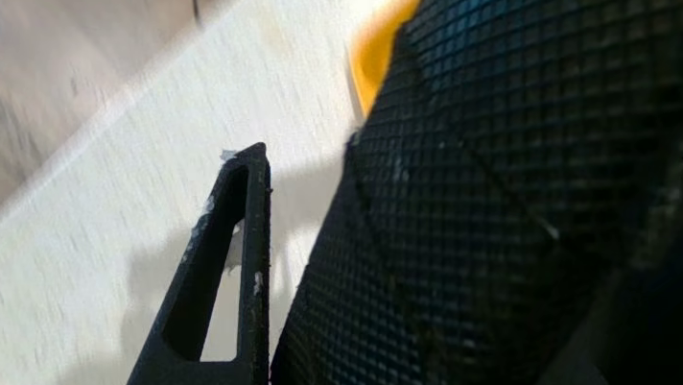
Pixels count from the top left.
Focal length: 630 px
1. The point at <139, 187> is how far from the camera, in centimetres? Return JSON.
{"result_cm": 41.9}
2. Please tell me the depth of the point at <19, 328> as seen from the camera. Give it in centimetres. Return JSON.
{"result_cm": 40.6}
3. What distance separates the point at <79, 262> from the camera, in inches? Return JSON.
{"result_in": 16.2}
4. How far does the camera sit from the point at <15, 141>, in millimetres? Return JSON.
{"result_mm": 1407}
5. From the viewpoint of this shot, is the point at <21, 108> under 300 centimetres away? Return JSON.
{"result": true}
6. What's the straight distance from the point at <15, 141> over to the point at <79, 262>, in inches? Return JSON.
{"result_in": 46.1}
